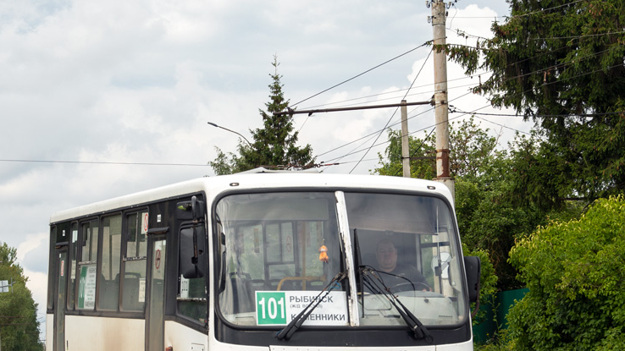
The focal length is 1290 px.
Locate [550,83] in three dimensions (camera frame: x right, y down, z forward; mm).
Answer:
(6432, -2481, 35263)

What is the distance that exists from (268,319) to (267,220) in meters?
0.95

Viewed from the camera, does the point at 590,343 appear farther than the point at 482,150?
No

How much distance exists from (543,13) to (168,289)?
2419cm

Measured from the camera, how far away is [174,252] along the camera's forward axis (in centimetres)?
1238

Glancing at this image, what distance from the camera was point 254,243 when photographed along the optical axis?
1142 centimetres

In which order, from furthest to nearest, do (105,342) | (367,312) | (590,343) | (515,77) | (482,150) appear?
(482,150) → (515,77) → (590,343) → (105,342) → (367,312)

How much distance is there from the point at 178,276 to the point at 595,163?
2464 cm

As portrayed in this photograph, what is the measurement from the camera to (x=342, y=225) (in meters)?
11.6

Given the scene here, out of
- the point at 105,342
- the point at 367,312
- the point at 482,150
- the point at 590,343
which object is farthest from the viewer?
the point at 482,150

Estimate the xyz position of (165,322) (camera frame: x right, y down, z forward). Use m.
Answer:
(-1.42, 1.43, 12.37)

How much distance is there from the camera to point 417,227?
38.9ft

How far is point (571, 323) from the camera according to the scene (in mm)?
26649

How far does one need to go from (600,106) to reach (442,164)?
10.3 metres

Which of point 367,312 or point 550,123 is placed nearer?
point 367,312

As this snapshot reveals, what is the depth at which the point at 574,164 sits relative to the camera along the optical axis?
35.2 meters

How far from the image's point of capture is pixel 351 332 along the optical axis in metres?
11.1

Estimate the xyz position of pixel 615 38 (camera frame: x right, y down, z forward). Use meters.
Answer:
(7.82, -3.54, 33.90)

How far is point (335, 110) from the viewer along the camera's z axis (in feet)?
98.9

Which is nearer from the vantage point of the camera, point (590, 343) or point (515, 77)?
point (590, 343)

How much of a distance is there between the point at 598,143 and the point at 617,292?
10992 mm

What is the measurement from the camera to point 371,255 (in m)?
11.5

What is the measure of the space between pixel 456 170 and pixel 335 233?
52.1 m
